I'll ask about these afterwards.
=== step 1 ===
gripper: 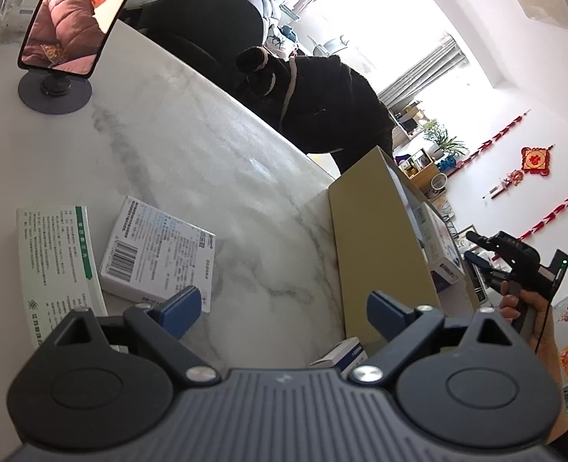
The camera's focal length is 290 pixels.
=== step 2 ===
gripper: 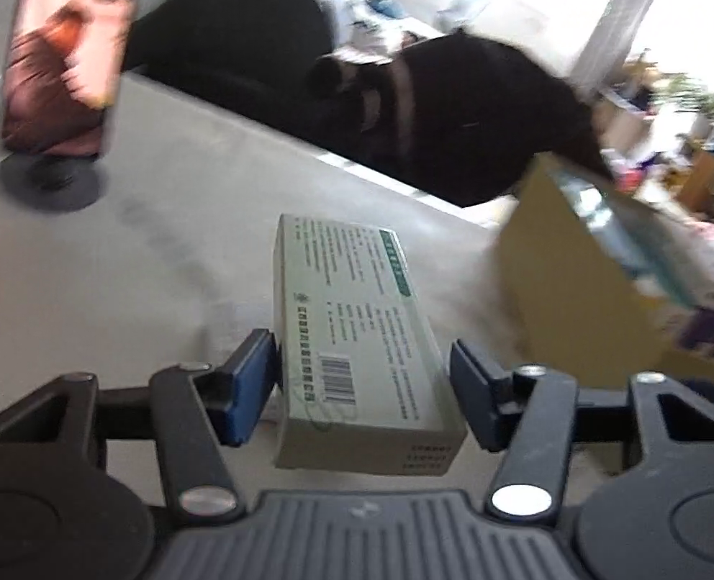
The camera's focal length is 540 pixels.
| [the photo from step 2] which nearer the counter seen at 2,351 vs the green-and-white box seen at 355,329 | The green-and-white box. |
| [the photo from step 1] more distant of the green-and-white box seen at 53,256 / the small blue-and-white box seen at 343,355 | The small blue-and-white box. |
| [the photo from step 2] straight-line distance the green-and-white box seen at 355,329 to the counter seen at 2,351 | 20 centimeters. |
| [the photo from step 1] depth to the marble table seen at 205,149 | 31 centimeters. |
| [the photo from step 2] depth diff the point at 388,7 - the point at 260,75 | 189 centimeters. |
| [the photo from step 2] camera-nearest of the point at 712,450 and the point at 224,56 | The point at 712,450. |
